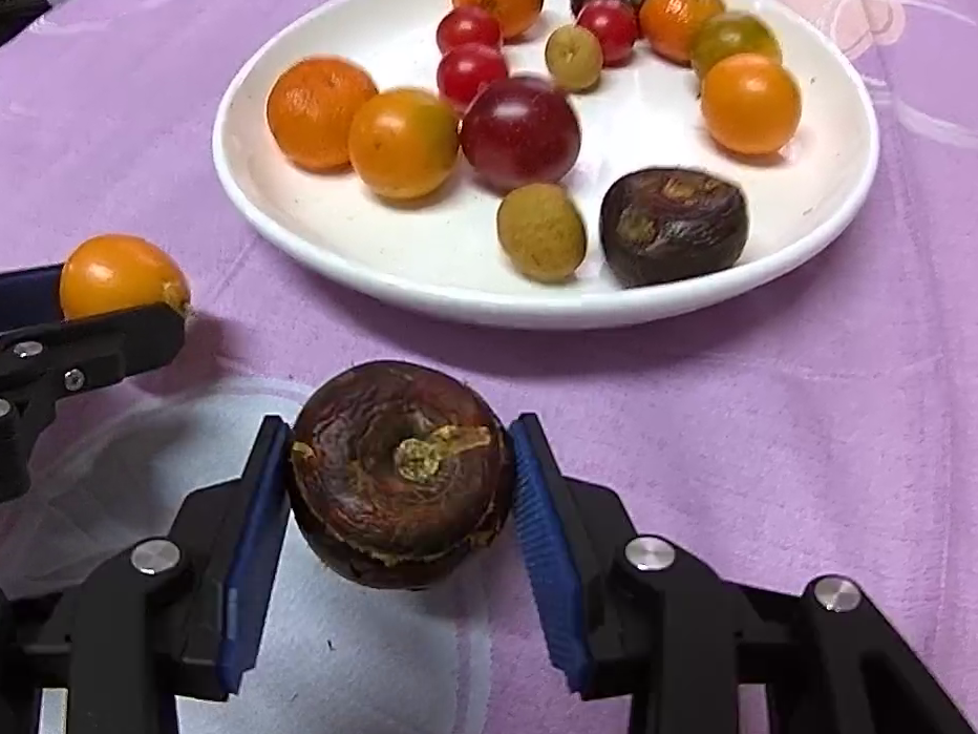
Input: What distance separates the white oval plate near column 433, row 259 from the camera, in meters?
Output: Approximately 0.201 m.
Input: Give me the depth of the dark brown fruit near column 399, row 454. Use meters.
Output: I'd estimate 0.104 m.
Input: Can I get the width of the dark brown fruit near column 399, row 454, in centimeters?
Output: Maybe 3.7 cm.
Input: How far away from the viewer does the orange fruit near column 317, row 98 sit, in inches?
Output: I'd say 8.8 in.
